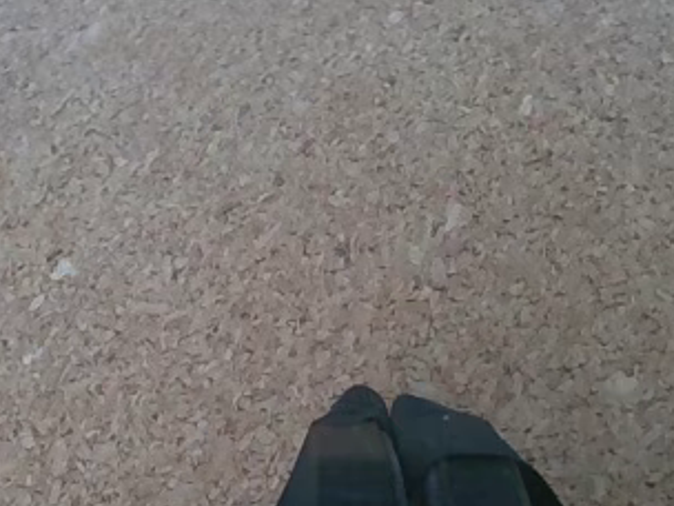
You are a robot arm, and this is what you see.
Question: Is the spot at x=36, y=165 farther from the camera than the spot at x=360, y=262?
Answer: Yes

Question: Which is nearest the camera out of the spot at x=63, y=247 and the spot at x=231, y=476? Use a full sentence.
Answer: Comparing how far the spot at x=63, y=247 and the spot at x=231, y=476 are from the camera, the nearer is the spot at x=231, y=476.

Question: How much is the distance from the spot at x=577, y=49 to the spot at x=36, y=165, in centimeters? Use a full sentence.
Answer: The direct distance between the spot at x=577, y=49 and the spot at x=36, y=165 works out to 9.5 centimetres.

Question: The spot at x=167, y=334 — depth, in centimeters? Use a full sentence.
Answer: The spot at x=167, y=334 sits 12.5 centimetres from the camera.

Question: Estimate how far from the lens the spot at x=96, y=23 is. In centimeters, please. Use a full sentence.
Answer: The spot at x=96, y=23 has a depth from the camera of 18.5 centimetres.

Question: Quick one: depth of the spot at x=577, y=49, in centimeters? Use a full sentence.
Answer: The camera's distance to the spot at x=577, y=49 comes out to 14.7 centimetres.

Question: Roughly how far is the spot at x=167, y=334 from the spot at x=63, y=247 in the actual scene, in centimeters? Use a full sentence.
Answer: The 3D distance between the spot at x=167, y=334 and the spot at x=63, y=247 comes to 2.9 centimetres.

